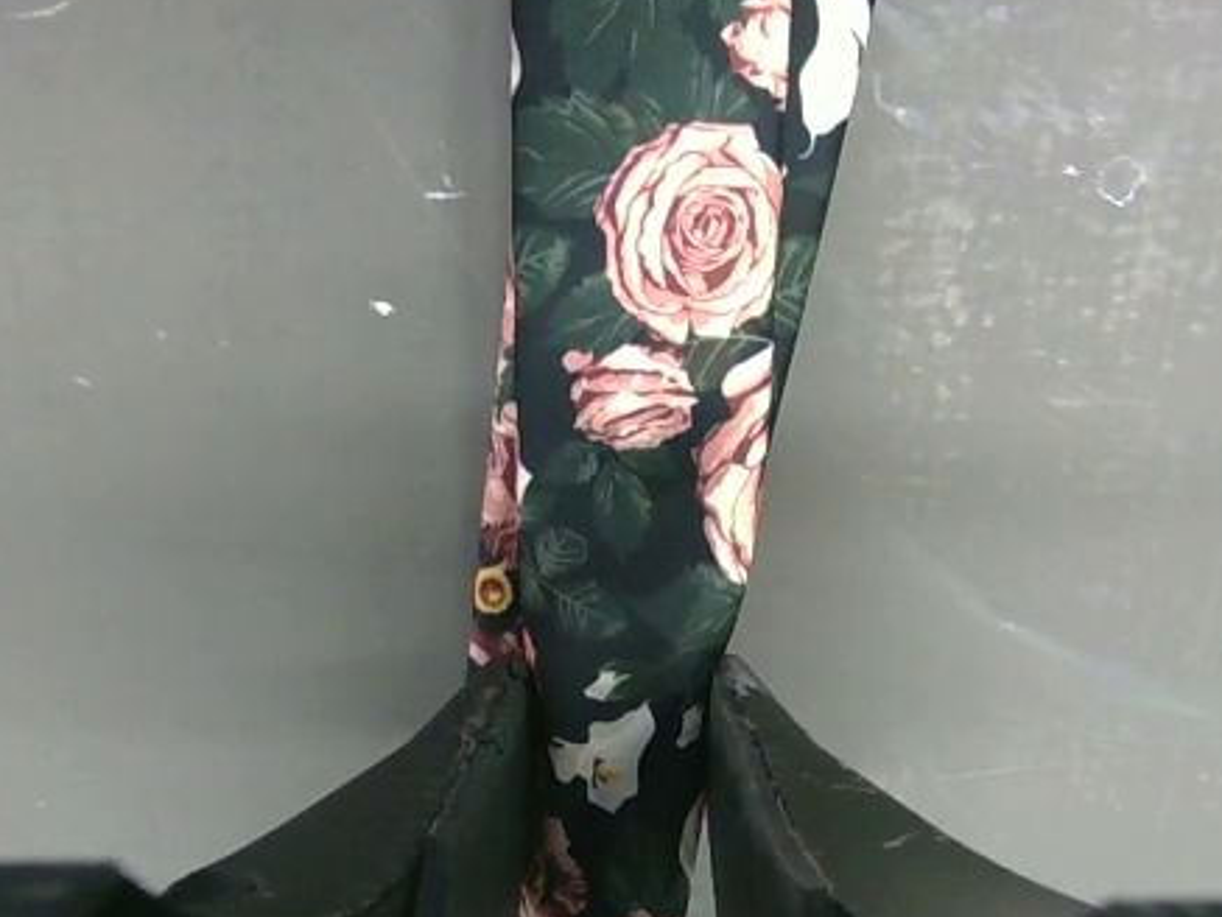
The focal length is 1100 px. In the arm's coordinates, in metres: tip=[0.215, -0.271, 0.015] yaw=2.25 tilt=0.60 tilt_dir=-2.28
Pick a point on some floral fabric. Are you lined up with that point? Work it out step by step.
Floral fabric: pixel (689, 4)
Where the gripper would land if lowered vertically: (614, 684)
Error right in the image ≈ 0.011 m
Error up in the image ≈ 0.081 m
Image right, in the arm's axes = (cos(yaw), sin(yaw)) = (cos(2.25), sin(2.25)) = (-0.628, 0.778)
Image up, in the arm's axes = (-sin(yaw), cos(yaw)) = (-0.778, -0.628)
Move = error right × image right + error up × image up = 0.011 × (-0.628, 0.778) + 0.081 × (-0.778, -0.628) = (-0.070, -0.042) m
Goal = tip + move = (0.215, -0.271) + (-0.070, -0.042) = (0.145, -0.313) m
Length of the move = √((-0.070)² + (-0.042)²) = 0.082 m
Lined up (within 0.02 m)? 0.082 ≥ 0.02, so no
